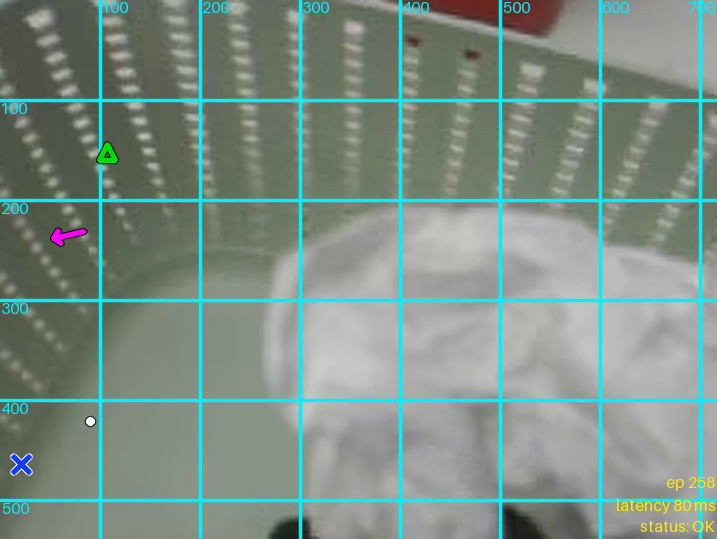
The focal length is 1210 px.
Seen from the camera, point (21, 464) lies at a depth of 10.1 inches.
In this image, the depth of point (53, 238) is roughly 9.8 inches.
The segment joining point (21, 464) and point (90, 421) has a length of 0.7 inches.
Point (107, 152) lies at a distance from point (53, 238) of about 0.8 inches.
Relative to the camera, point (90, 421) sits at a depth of 10.4 inches.
